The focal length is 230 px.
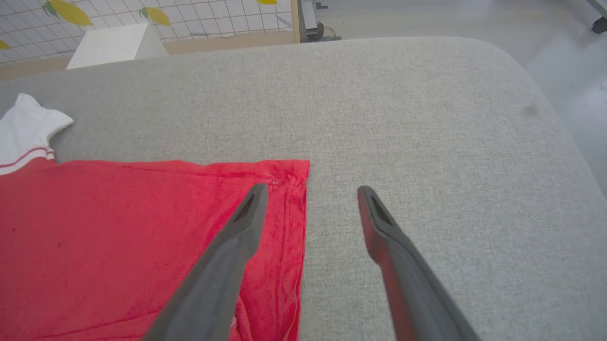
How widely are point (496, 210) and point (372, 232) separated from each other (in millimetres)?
201

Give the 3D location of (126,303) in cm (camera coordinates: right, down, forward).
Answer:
(-14.4, 11.0, 18.4)

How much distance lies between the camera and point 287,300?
0.18 metres

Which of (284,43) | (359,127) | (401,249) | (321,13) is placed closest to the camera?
(401,249)

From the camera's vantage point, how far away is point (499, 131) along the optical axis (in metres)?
0.25

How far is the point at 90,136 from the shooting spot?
0.853ft

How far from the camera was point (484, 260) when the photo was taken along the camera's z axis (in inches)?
7.77

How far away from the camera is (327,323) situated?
179 mm

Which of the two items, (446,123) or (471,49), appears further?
(471,49)

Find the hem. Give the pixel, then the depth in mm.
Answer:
(299, 227), 203 mm

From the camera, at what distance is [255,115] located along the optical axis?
265 millimetres

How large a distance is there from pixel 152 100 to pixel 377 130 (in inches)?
10.61

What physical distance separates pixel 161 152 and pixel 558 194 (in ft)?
1.33

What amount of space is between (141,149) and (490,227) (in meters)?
0.35

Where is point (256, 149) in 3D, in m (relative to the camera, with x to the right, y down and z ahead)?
(-0.049, -0.020, 0.243)

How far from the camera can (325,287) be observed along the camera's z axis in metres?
0.19

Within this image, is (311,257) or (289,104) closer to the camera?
(311,257)

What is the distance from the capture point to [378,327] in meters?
0.18
